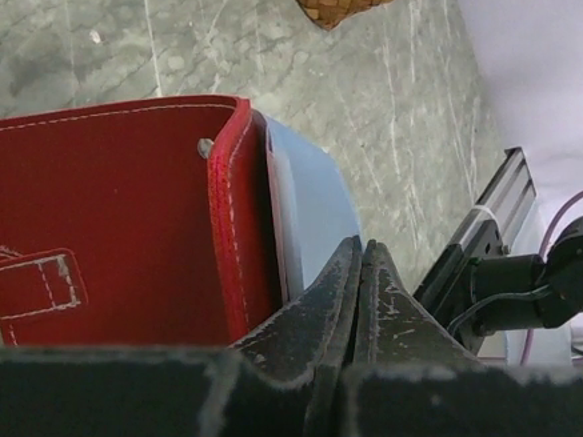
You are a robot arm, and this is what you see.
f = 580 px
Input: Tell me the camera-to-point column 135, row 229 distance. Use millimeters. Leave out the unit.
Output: 188
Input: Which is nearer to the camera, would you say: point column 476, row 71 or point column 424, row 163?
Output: point column 424, row 163
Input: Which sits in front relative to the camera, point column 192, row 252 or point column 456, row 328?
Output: point column 192, row 252
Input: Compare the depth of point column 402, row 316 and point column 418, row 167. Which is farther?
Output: point column 418, row 167
